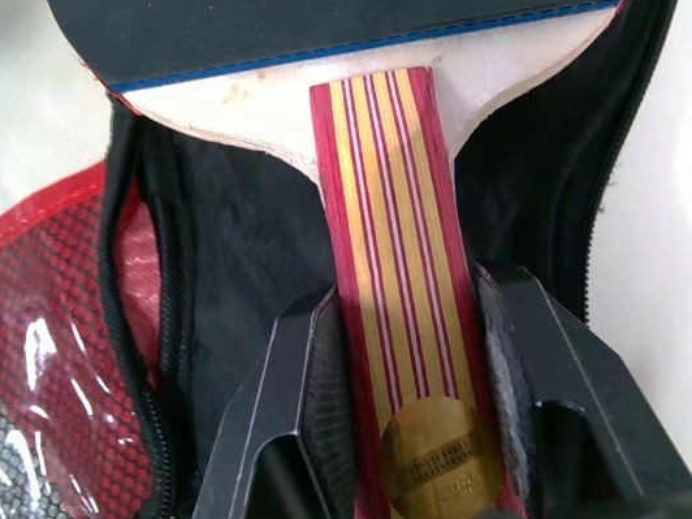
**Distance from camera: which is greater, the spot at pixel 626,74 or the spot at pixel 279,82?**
The spot at pixel 626,74

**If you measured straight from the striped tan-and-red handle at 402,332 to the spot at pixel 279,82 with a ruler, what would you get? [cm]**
5.9 centimetres

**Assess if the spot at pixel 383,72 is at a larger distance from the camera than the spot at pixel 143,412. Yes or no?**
No

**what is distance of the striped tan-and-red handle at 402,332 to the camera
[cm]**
8.6 centimetres

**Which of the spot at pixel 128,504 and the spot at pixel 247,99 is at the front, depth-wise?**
The spot at pixel 247,99

